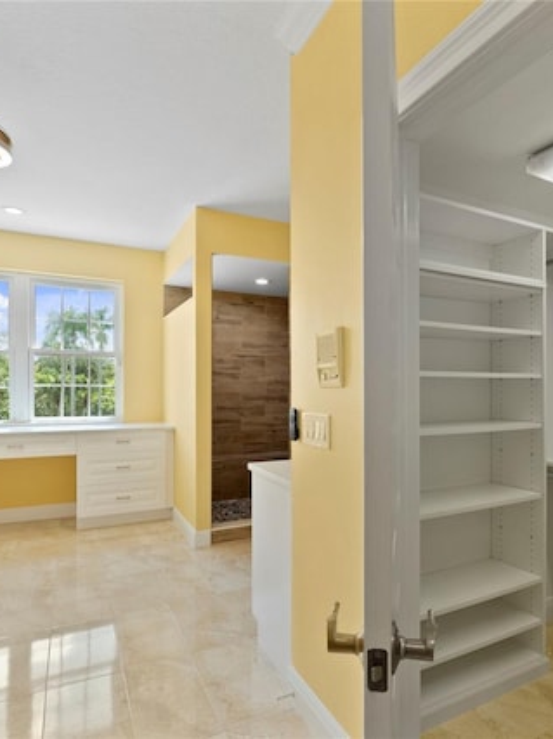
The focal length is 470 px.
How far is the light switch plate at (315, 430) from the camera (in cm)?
173.7
